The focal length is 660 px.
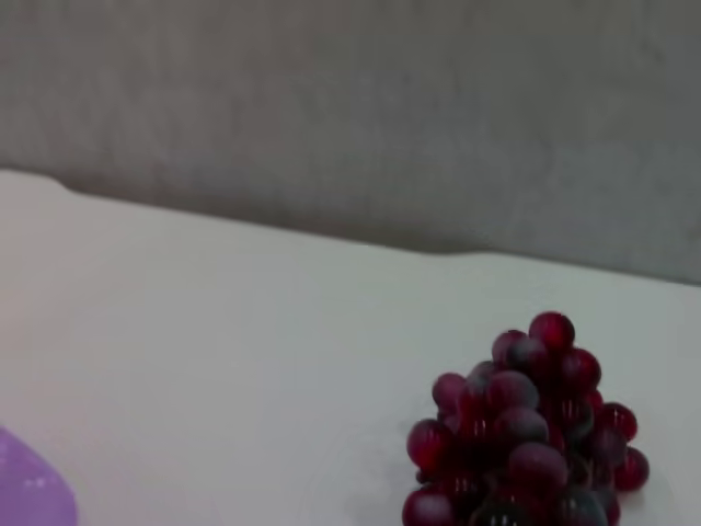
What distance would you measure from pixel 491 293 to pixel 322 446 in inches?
7.68

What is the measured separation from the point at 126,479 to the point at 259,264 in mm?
218

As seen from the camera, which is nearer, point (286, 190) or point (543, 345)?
point (543, 345)

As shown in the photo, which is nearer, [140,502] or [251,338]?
[140,502]

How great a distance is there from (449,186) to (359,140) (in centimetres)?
7.9

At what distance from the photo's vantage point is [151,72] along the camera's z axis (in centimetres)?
55.5

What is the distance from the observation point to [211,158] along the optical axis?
57.3 cm

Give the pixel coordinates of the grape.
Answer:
(526, 449)

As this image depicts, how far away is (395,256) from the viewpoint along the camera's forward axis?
20.02 inches

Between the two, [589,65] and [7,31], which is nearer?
[589,65]

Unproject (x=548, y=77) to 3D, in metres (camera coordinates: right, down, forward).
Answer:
(0.129, -0.127, 0.453)

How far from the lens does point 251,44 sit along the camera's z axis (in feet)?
1.694

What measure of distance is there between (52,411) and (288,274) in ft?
0.623

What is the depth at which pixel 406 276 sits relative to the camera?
0.483 meters

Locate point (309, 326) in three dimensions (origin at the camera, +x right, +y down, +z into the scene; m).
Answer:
(-0.031, 0.039, 0.418)

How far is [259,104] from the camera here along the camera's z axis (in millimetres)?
537

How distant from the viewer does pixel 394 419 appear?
0.341m

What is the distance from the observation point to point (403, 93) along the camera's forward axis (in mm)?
493

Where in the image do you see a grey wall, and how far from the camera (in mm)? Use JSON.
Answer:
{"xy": [351, 109], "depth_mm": 512}
